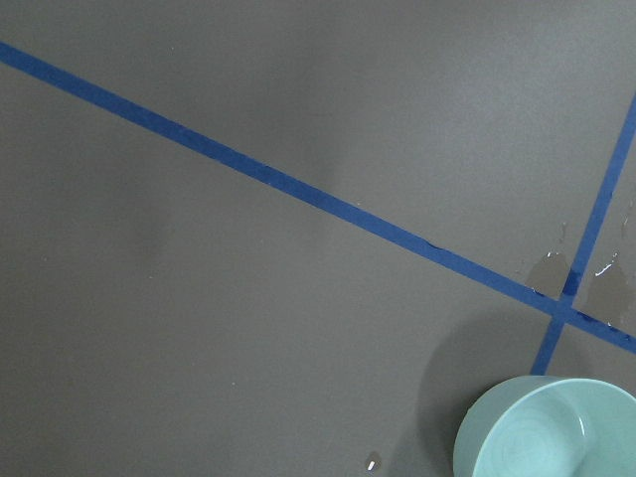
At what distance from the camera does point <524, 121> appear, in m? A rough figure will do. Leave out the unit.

0.29

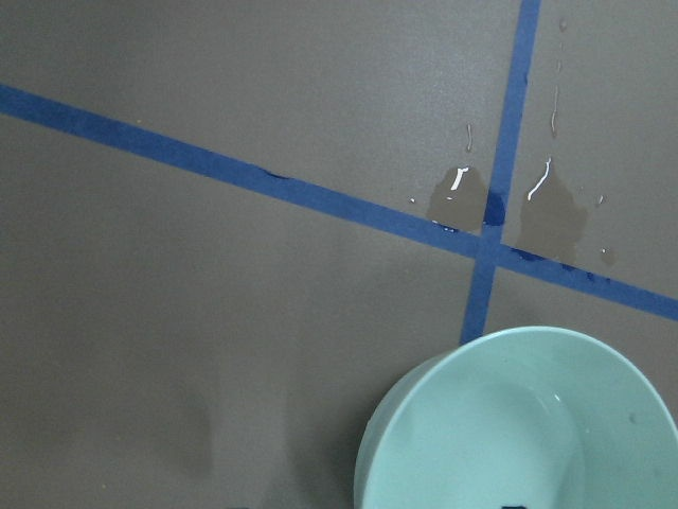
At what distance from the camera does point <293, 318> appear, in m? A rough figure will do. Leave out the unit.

0.19

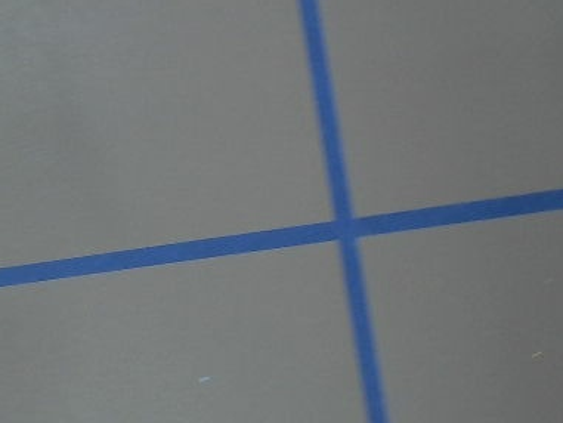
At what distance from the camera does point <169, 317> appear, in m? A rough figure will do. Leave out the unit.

0.37

